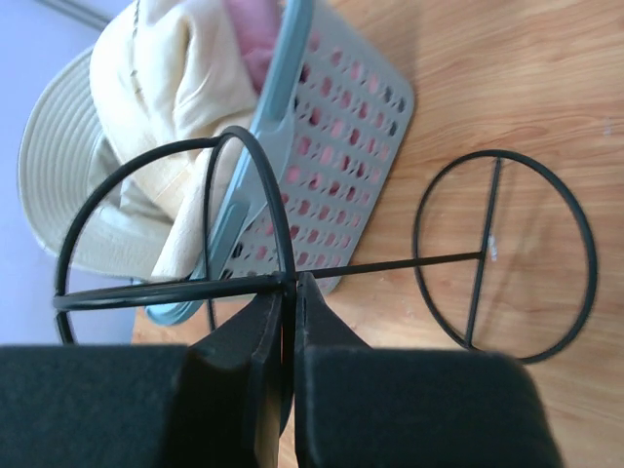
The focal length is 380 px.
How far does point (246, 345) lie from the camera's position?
78 mm

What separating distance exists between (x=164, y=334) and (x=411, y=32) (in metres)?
0.616

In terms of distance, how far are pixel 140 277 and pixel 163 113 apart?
5.83 inches

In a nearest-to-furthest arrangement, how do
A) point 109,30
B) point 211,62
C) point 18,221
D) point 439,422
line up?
point 439,422, point 211,62, point 109,30, point 18,221

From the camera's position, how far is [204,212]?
0.801ft

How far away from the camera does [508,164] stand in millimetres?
285

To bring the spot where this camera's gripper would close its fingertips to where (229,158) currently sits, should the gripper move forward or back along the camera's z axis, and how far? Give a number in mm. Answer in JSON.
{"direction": "forward", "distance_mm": 99}

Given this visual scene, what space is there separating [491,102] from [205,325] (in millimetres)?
481

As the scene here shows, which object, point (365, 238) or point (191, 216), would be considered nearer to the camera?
point (191, 216)

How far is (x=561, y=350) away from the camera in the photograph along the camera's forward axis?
0.241 meters

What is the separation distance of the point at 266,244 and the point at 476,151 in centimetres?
18.4

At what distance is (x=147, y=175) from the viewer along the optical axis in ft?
1.235

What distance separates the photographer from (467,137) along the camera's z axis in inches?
12.29

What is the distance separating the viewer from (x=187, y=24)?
201mm

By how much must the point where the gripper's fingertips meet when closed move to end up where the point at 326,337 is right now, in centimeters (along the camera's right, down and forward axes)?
(1.0, 0.4, -6.6)

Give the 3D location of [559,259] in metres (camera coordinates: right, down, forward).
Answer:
(0.166, 0.019, 0.250)

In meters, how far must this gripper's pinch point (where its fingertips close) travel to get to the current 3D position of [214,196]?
0.123

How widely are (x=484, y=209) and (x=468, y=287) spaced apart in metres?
0.062

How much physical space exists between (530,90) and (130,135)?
0.355m

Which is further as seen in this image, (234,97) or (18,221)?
(18,221)

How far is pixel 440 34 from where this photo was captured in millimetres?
348

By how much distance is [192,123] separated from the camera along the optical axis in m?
0.236

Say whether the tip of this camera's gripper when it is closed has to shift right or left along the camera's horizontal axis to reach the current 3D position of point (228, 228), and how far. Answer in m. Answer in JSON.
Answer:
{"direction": "left", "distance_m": 0.047}

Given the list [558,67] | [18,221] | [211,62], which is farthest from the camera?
[18,221]

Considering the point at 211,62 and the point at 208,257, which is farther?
the point at 208,257

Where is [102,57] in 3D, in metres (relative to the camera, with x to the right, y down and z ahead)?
(-0.184, -0.156, 0.335)

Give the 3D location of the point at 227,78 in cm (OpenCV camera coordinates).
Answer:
(-4.7, -8.9, 21.9)
